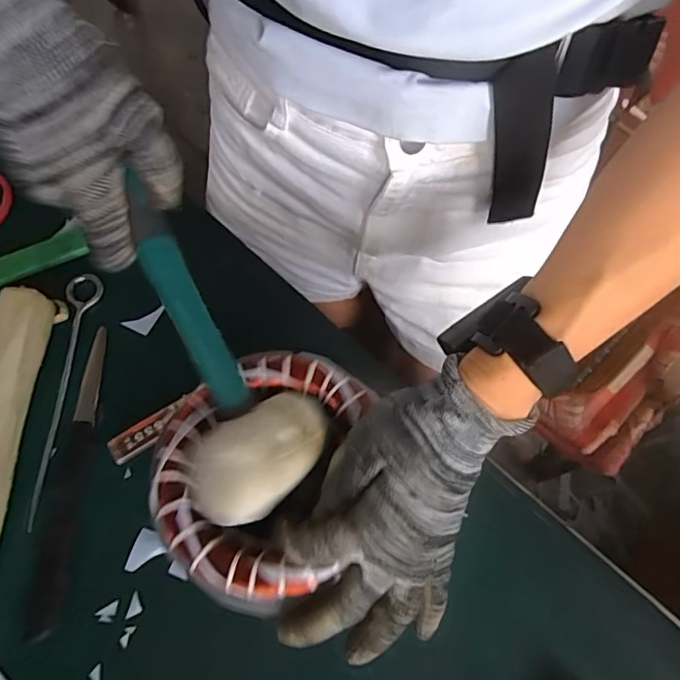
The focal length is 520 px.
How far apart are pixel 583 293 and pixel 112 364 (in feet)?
1.244

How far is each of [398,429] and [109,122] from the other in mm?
205

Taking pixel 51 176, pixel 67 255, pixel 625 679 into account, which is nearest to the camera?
pixel 51 176

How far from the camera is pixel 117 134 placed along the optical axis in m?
0.249

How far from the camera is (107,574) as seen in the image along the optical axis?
39.5 centimetres

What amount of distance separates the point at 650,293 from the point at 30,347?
43.5 centimetres

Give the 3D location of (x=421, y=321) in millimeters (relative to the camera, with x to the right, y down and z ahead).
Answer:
(82, -18, 521)

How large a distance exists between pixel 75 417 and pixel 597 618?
0.437m

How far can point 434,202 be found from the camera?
0.378 meters

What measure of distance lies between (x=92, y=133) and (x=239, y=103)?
172 mm

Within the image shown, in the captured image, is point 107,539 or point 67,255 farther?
point 67,255

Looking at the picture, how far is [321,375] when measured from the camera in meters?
0.304

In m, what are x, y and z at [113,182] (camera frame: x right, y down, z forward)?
(-0.110, -0.077, 0.252)

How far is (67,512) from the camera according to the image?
407 millimetres

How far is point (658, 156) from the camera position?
0.247 m

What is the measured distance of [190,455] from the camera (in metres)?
0.287

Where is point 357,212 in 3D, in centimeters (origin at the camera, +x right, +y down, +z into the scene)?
(1.4, -9.9, 40.2)

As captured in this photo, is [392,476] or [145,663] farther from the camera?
[145,663]

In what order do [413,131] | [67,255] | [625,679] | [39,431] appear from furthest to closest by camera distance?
1. [67,255]
2. [39,431]
3. [625,679]
4. [413,131]

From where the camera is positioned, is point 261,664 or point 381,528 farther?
point 261,664

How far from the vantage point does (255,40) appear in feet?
1.021

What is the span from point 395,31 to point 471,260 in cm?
21.1

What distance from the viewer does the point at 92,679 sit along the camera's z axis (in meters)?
0.372
